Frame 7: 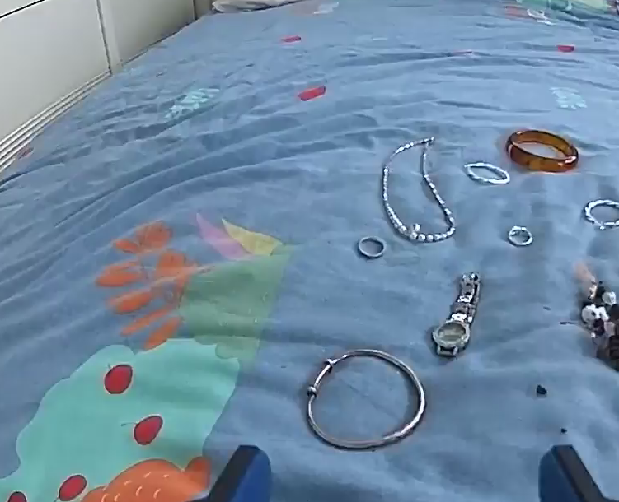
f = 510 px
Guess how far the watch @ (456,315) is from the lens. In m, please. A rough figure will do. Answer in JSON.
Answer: {"value_m": 0.32}
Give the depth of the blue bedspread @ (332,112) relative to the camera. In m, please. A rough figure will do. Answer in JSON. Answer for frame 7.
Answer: {"value_m": 0.59}
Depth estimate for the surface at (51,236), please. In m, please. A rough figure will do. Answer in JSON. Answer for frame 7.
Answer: {"value_m": 0.49}
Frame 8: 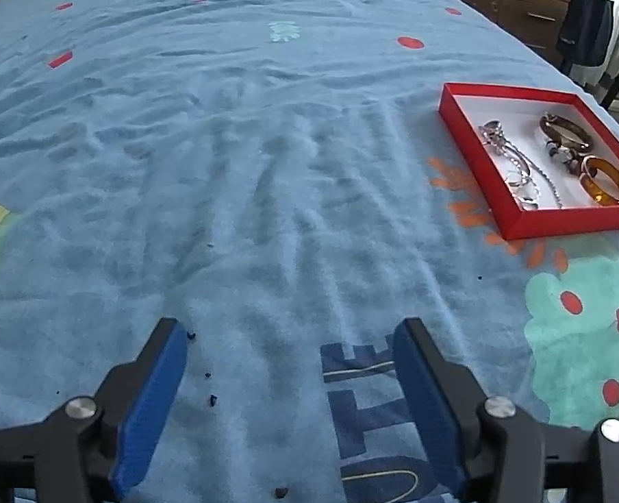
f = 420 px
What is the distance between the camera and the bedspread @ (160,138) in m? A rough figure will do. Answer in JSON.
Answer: {"value_m": 0.39}
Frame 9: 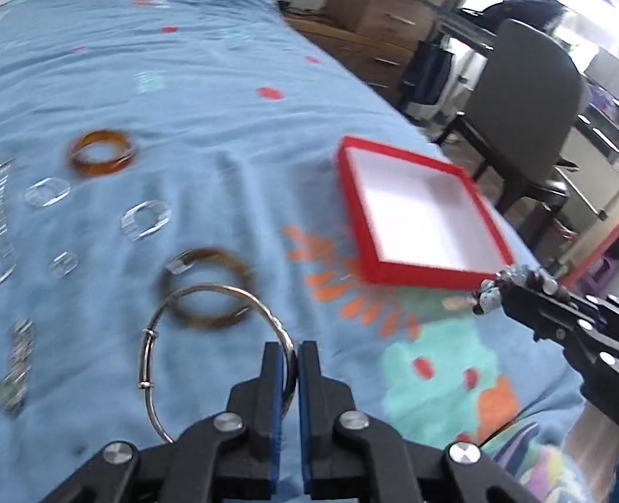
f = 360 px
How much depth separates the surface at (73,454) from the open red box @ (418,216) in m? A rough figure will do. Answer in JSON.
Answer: {"value_m": 0.28}
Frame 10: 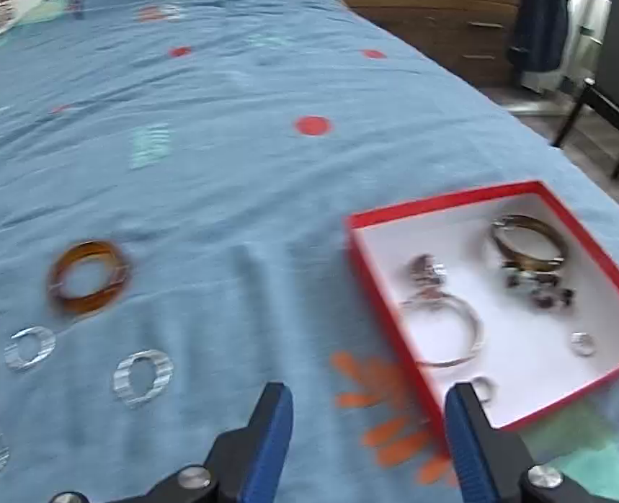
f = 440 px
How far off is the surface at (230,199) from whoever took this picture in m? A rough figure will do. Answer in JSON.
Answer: {"value_m": 0.43}
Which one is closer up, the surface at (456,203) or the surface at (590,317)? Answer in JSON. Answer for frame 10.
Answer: {"value": "surface at (590,317)"}
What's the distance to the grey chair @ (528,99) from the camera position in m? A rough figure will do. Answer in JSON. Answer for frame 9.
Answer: {"value_m": 0.88}
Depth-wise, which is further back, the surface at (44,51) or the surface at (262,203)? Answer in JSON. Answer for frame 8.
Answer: {"value": "surface at (44,51)"}
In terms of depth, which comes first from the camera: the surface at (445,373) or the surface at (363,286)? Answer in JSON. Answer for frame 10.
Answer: {"value": "surface at (445,373)"}
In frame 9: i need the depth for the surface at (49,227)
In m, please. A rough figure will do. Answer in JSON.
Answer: {"value_m": 0.26}
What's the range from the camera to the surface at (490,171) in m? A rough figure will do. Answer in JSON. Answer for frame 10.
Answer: {"value_m": 0.46}
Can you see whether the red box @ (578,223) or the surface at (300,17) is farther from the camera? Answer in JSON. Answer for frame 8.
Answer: {"value": "surface at (300,17)"}
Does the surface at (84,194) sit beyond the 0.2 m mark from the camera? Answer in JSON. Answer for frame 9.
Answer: {"value": true}
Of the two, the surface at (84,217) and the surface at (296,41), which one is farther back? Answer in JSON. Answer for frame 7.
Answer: {"value": "surface at (296,41)"}
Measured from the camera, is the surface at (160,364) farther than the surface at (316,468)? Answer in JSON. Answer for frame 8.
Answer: {"value": false}
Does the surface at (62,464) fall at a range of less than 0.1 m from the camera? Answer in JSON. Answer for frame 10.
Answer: {"value": false}
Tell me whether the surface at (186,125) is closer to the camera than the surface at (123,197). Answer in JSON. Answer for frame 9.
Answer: {"value": false}
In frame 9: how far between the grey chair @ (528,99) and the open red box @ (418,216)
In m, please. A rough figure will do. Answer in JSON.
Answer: {"value_m": 0.81}
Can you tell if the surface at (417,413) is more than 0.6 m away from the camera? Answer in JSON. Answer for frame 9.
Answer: {"value": false}
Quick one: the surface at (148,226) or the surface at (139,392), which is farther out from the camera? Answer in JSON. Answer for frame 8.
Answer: {"value": "surface at (148,226)"}
